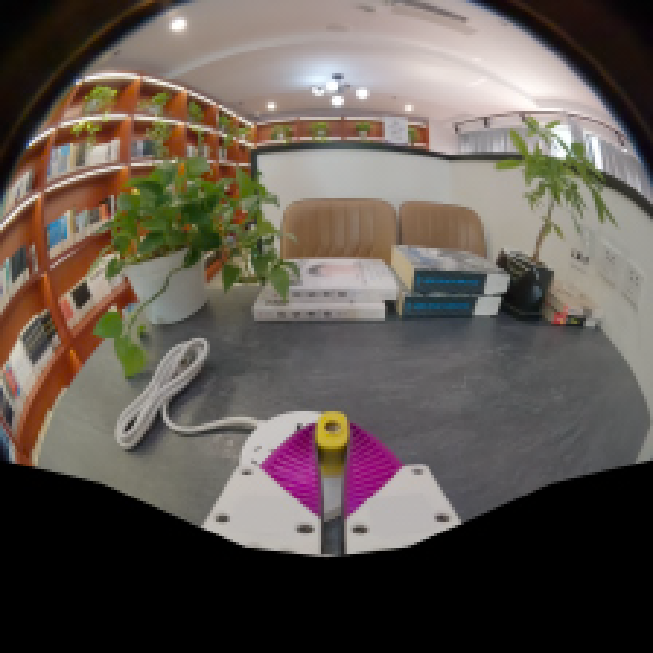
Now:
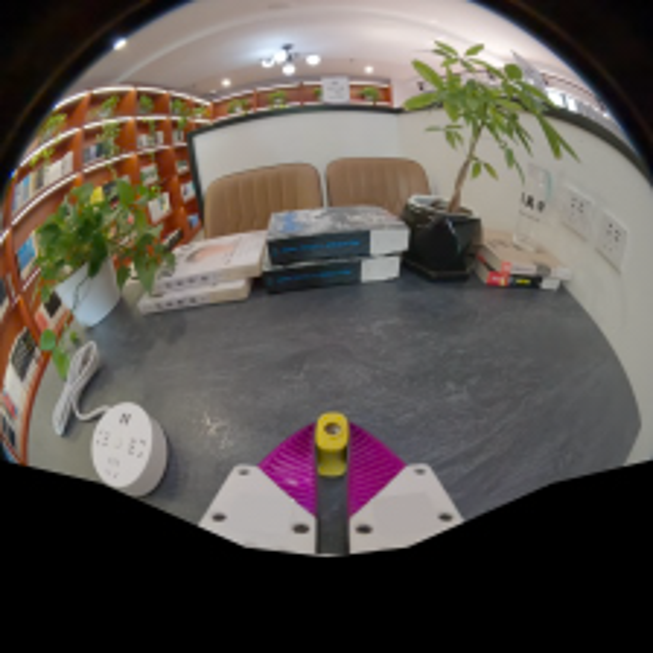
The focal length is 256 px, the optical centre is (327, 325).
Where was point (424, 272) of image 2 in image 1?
[514, 311]
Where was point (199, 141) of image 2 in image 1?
[262, 159]
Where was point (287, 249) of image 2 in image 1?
[428, 280]
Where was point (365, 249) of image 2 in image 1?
[481, 288]
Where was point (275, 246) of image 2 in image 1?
[420, 275]
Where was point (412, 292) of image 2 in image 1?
[510, 326]
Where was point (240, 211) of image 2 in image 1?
[319, 237]
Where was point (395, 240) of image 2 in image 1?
[499, 283]
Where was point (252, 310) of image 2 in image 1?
[393, 330]
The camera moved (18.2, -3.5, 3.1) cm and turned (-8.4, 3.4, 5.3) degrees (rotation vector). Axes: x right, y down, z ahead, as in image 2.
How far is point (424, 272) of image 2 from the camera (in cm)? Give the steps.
In image 1: (514, 311)
Lens distortion: too large to triangulate
Depth by eye ≈ 37.8 cm
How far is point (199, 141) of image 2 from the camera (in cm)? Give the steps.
In image 1: (262, 159)
Lens distortion: too large to triangulate
Depth by eye ≈ 96.8 cm
